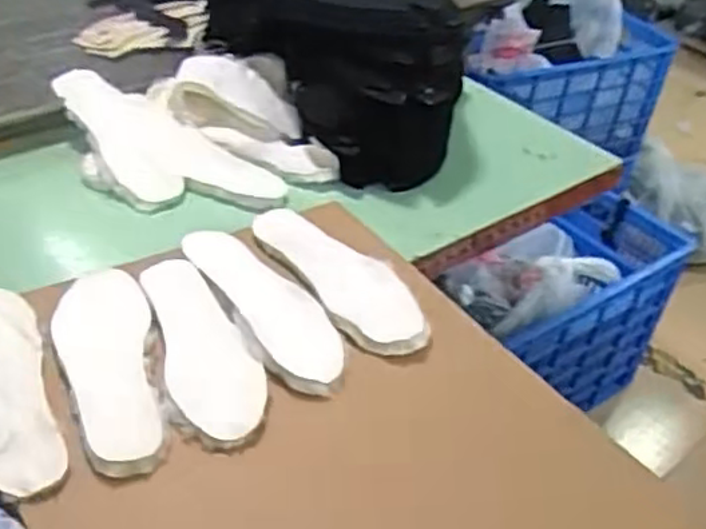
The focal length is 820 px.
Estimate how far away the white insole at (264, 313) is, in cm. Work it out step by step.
Endpoints: (201, 232), (325, 395)
True size: about 22.3 cm
Size in the image = sqrt((325 - 201)^2 + (395 - 232)^2) = 205 px
Depth = focal length * true size / size in the image = 820 * 22.3 / 205 = 89.2 cm
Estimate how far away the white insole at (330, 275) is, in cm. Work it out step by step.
Endpoints: (276, 209), (414, 355)
True size: about 22.9 cm
Size in the image = sqrt((414 - 276)^2 + (355 - 209)^2) = 201 px
Depth = focal length * true size / size in the image = 820 * 22.9 / 201 = 93.4 cm
